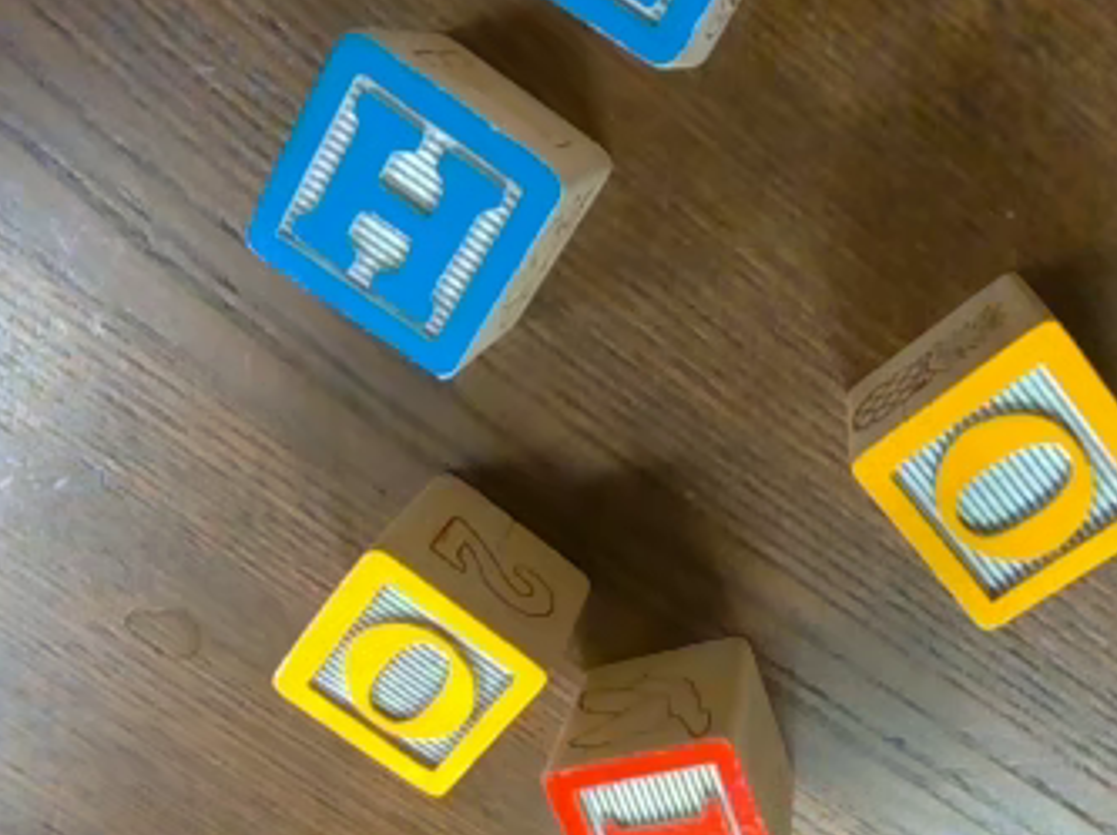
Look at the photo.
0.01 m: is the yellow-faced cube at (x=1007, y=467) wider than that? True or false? True
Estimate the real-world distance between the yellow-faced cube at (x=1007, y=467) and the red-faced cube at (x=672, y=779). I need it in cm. They're about 6.4 cm apart.
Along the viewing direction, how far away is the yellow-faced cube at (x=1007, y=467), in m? Depth: 0.132 m.
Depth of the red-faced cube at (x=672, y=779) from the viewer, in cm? Around 15.6 cm.
